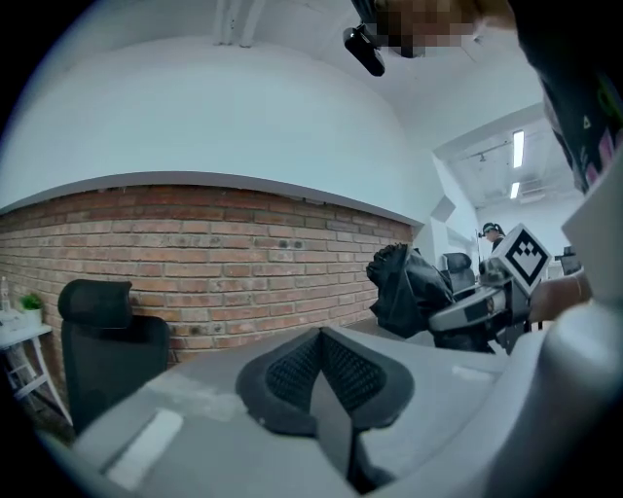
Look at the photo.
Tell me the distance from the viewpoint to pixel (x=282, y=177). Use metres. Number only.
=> 0.533
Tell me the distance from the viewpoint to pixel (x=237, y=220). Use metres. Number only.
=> 0.569
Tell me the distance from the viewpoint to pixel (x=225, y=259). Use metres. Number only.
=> 0.534
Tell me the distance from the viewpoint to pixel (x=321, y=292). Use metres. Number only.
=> 0.705
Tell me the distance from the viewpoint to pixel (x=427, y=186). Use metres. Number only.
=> 0.989
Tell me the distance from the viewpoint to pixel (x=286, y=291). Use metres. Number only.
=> 0.630
